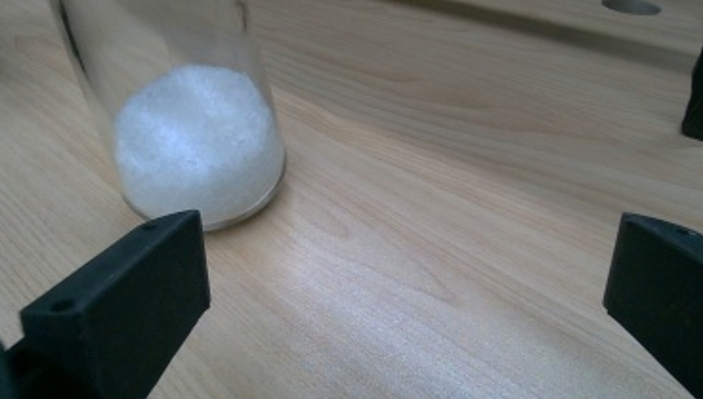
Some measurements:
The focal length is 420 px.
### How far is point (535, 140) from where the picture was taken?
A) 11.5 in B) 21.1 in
A

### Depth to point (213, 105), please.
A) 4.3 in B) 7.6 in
B

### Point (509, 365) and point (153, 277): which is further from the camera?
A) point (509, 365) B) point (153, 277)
A

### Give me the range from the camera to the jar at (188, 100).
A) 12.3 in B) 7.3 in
B

